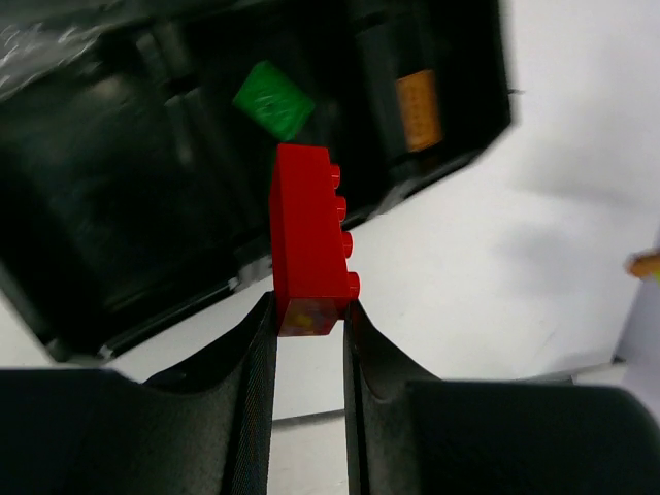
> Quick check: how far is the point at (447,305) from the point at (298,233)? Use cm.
Approx. 36.6 centimetres
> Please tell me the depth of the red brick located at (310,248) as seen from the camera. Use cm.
Approx. 12.6 centimetres
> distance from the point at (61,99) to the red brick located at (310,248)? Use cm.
Approx. 20.1 centimetres
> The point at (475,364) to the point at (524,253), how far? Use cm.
Approx. 15.4 centimetres
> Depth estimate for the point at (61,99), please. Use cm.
Approx. 23.0 centimetres
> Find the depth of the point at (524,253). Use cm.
Approx. 49.5 centimetres
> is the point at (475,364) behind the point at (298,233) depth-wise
Yes
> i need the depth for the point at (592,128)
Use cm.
Approx. 48.5 centimetres
